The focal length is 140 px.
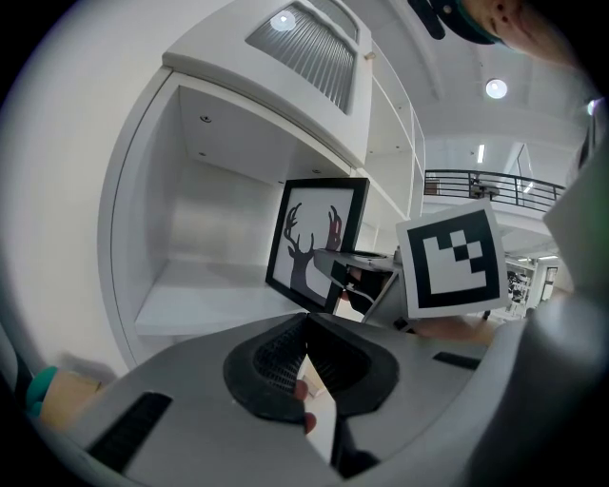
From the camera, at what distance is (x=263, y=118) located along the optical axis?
0.125 metres

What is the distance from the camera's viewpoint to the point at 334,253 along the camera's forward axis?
0.542 ft

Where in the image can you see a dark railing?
(476, 177)

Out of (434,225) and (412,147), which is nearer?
(434,225)

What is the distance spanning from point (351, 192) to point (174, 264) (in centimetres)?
35.3

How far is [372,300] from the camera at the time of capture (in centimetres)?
11.5

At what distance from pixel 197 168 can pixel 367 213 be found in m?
0.567

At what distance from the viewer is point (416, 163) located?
528 millimetres

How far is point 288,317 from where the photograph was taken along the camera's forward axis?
0.097m

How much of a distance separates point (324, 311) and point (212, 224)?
12.06 inches

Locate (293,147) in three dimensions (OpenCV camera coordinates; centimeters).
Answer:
(-1.7, -13.3, 18.0)

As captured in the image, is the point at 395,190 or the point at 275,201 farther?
the point at 395,190

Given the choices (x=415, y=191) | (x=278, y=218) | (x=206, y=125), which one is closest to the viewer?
(x=206, y=125)

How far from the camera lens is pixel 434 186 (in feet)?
10.273

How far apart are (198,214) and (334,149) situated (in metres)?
0.311

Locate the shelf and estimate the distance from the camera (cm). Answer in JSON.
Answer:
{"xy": [189, 302], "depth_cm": 15.2}

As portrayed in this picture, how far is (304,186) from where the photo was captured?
0.231 metres

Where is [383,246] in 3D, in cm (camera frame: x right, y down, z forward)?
(47.8, 2.5, 82.2)

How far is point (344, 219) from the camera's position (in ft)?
0.592
